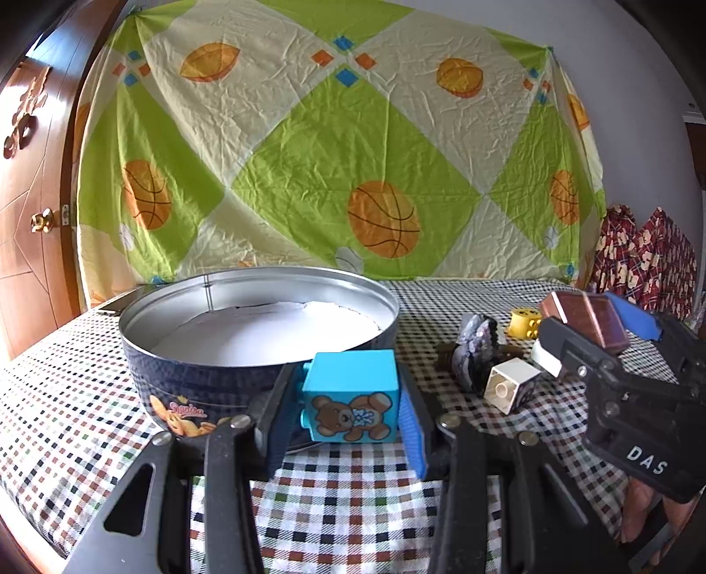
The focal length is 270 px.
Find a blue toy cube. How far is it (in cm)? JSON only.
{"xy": [351, 389], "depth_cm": 9.9}
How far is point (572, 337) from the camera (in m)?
0.092
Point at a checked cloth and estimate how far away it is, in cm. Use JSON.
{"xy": [339, 507], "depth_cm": 11.4}
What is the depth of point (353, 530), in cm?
10.0
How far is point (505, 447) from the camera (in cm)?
6.4
